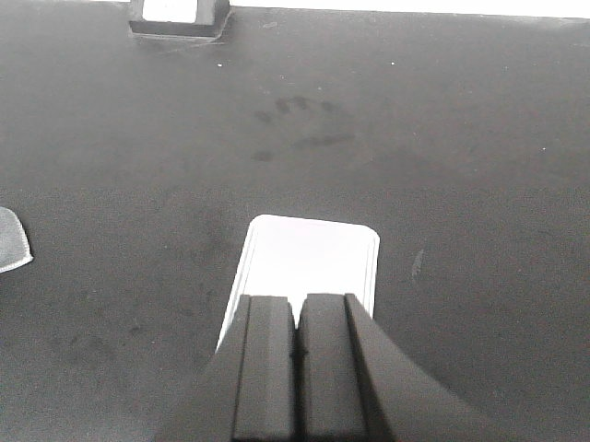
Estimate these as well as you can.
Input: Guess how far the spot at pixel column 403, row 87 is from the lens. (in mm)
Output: 643 mm
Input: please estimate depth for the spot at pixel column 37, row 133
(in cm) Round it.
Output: 63 cm
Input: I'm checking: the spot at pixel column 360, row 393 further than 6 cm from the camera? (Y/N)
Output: Y
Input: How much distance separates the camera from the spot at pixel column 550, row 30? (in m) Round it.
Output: 0.69 m
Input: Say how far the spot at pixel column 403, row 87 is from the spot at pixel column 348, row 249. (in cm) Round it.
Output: 28 cm
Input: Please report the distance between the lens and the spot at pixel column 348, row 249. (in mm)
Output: 495 mm
